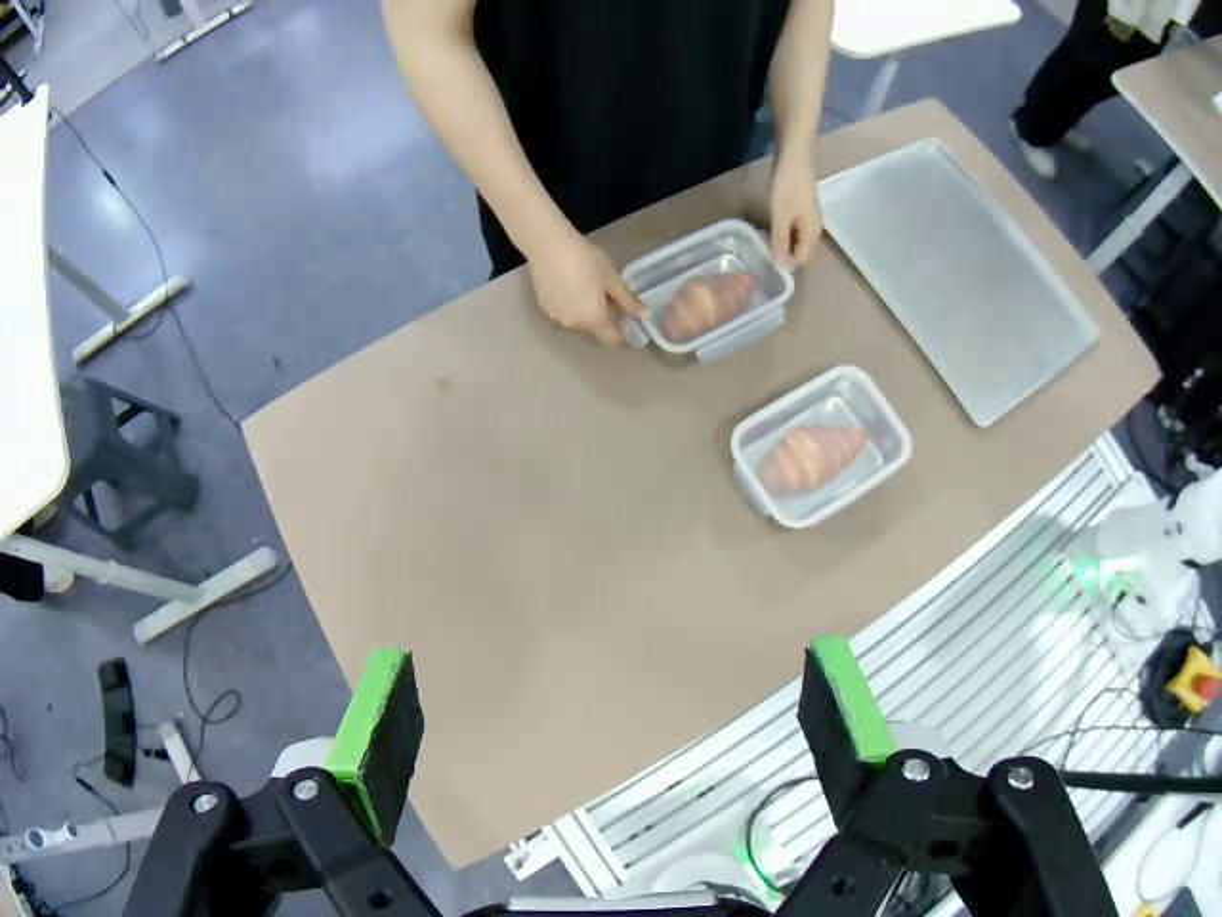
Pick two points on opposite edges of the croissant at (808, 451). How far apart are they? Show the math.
Physical size ≈ 6.9 cm
Edges: (792, 430), (829, 479)
Size in the image = sqrt((829 - 792)^2 + (479 - 430)^2) = 61 px
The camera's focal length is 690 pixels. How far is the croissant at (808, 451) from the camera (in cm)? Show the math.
Distance from the camera = focal length * physical size / size in the image = 690 * 6.9 / 61 = 78.0 cm
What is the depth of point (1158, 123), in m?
1.174
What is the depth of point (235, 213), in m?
1.962
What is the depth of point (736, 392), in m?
0.813
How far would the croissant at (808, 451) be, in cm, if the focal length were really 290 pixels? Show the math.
Distance from the camera = focal length * physical size / size in the image = 290 * 6.9 / 61 = 32.8 cm
